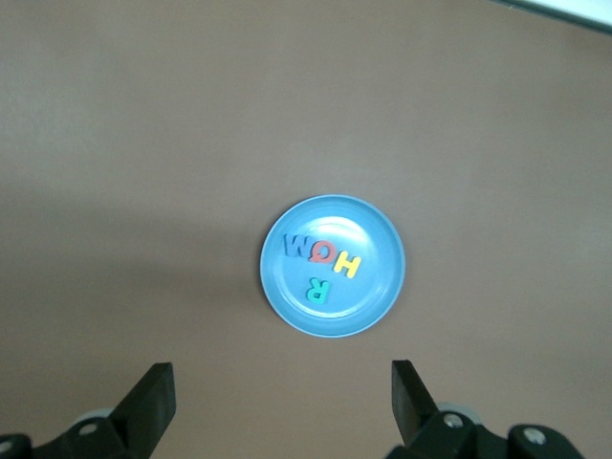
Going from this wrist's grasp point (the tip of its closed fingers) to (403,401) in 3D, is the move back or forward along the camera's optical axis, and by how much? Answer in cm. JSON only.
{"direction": "back", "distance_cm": 3.3}

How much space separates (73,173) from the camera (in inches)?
19.39

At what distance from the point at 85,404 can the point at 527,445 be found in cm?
59.2

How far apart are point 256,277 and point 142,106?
277mm

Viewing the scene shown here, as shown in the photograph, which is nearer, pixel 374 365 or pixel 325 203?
pixel 325 203

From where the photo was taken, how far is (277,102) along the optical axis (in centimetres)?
50.4

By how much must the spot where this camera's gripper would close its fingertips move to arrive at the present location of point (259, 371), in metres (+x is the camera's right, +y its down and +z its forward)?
(-0.059, 0.141, 0.364)

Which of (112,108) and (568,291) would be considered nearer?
(112,108)

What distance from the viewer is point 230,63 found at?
49.6 cm

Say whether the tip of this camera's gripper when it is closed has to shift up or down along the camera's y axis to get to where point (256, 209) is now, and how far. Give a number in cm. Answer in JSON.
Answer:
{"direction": "up", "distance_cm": 8.9}

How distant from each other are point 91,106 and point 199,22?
182 millimetres

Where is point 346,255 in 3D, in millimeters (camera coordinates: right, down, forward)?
(54, 35, 519)

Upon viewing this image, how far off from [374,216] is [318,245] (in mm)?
86

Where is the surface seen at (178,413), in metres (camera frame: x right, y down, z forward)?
(-0.186, 0.261, 0.525)

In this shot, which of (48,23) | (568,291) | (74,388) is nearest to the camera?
(48,23)

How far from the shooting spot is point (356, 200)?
494 millimetres

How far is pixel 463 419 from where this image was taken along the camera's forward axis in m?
0.102

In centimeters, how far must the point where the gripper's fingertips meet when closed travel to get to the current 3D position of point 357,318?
36.6

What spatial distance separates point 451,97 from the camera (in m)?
0.518

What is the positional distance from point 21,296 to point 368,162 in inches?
20.09

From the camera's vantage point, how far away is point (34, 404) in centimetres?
51.1

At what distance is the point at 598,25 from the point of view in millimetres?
524

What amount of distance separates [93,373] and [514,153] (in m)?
0.675

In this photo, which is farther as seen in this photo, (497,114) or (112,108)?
(497,114)

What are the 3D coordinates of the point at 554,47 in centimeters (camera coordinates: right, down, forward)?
(35.1, -26.2, 52.2)

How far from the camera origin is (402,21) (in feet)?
1.661

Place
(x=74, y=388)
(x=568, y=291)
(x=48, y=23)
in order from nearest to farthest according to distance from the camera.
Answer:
(x=48, y=23) → (x=74, y=388) → (x=568, y=291)
